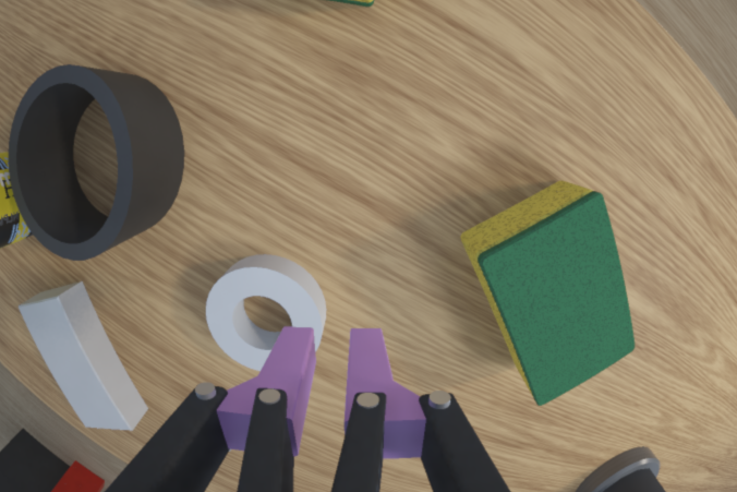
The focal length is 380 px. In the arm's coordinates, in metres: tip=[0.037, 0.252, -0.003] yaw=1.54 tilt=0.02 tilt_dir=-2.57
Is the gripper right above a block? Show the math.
Block: at (83, 358)
Going straight down, the gripper lands at: (348, 254)
Error right in the picture ≈ -0.172 m
Error up in the picture ≈ -0.069 m
Picture right, in the arm's axes = (cos(yaw), sin(yaw)) = (cos(1.54), sin(1.54)) = (0.031, 1.000)
Picture up, in the arm's axes = (-sin(yaw), cos(yaw)) = (-1.000, 0.031)
Move = error right · picture right + error up · picture up = -0.172 · (0.031, 1.000) + (-0.069) · (-1.000, 0.031) = (0.064, -0.174) m
Goal = tip + move = (0.037, 0.252) + (0.064, -0.174) = (0.101, 0.078) m
Distance to move = √(0.064² + (-0.174)²) = 0.185 m
Lined up (within 0.02 m)? 0.185 ≥ 0.02, so no
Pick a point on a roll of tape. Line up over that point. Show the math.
Roll of tape: at (268, 283)
Going straight down, the gripper lands at: (348, 254)
Error right in the picture ≈ -0.038 m
Error up in the picture ≈ -0.008 m
Picture right, in the arm's axes = (cos(yaw), sin(yaw)) = (cos(1.54), sin(1.54)) = (0.031, 1.000)
Picture up, in the arm's axes = (-sin(yaw), cos(yaw)) = (-1.000, 0.031)
Move = error right · picture right + error up · picture up = -0.038 · (0.031, 1.000) + (-0.008) · (-1.000, 0.031) = (0.007, -0.038) m
Goal = tip + move = (0.037, 0.252) + (0.007, -0.038) = (0.044, 0.214) m
Distance to move = √(0.007² + (-0.038)²) = 0.039 m
Lined up before the move (within 0.02 m)? 0.039 ≥ 0.02, so no
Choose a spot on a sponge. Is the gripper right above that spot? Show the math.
Sponge: at (555, 287)
Going straight down, the gripper lands at: (348, 254)
Error right in the picture ≈ 0.094 m
Error up in the picture ≈ -0.003 m
Picture right, in the arm's axes = (cos(yaw), sin(yaw)) = (cos(1.54), sin(1.54)) = (0.031, 1.000)
Picture up, in the arm's axes = (-sin(yaw), cos(yaw)) = (-1.000, 0.031)
Move = error right · picture right + error up · picture up = 0.094 · (0.031, 1.000) + (-0.003) · (-1.000, 0.031) = (0.006, 0.094) m
Goal = tip + move = (0.037, 0.252) + (0.006, 0.094) = (0.043, 0.346) m
Distance to move = √(0.006² + 0.094²) = 0.094 m
Lined up (within 0.02 m)? 0.094 ≥ 0.02, so no
